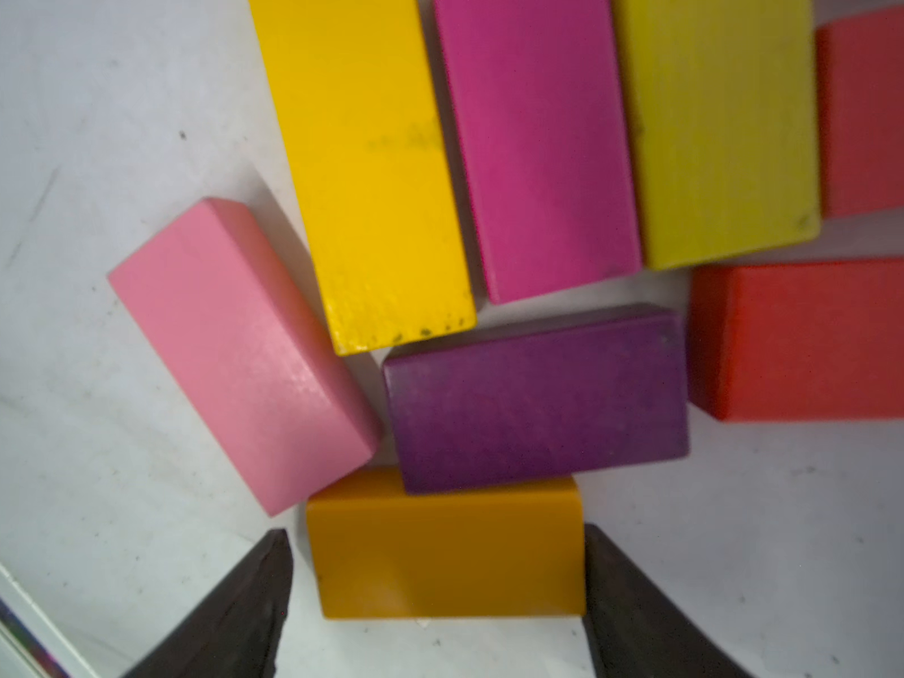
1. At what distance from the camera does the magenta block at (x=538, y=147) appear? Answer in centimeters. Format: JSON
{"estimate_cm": 6.8}
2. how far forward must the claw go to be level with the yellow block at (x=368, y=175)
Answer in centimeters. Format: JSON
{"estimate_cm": 1.4}
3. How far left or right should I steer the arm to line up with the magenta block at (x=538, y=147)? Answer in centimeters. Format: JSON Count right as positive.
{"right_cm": 1.9}
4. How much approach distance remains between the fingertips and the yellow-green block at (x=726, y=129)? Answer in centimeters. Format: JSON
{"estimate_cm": 1.1}
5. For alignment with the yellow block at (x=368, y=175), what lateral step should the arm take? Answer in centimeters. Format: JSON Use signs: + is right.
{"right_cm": -1.2}
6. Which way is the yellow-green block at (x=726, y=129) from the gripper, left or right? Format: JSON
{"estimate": "right"}
